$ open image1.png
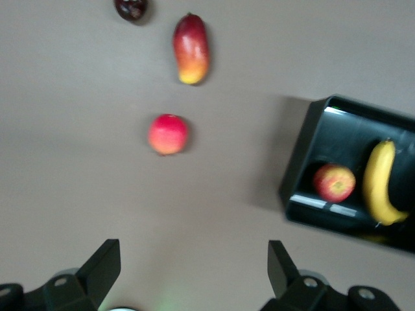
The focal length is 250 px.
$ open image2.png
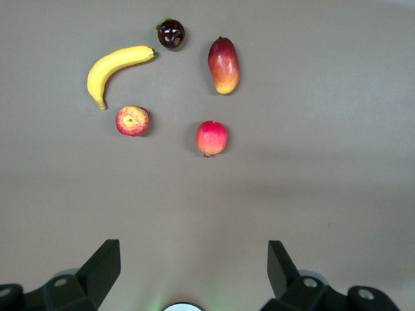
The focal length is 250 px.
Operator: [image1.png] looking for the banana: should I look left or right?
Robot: Right.
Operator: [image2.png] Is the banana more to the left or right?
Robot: Left.
